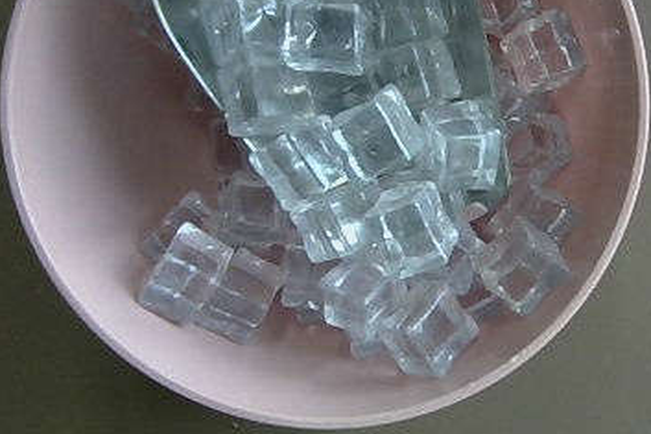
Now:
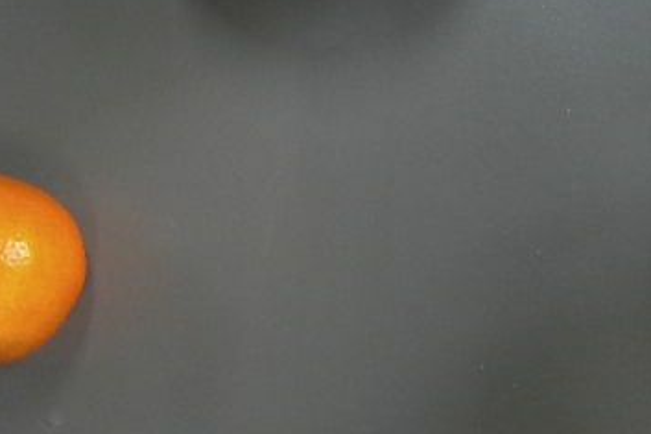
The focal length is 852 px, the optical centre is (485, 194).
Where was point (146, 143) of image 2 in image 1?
out of view
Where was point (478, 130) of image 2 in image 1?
out of view
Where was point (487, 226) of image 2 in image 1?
out of view
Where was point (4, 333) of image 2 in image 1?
out of view
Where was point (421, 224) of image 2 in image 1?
out of view
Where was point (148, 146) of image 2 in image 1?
out of view
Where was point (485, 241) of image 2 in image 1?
out of view
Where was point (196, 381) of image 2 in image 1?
out of view
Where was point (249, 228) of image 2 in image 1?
out of view
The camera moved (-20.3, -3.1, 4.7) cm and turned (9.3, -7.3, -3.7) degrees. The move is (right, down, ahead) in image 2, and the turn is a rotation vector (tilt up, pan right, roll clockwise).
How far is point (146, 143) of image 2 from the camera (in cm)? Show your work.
In image 1: out of view, so can't triangulate
Depth by eye ~ 35.5 cm
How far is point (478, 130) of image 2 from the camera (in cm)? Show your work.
In image 1: out of view, so can't triangulate
Depth by eye ~ 34.5 cm
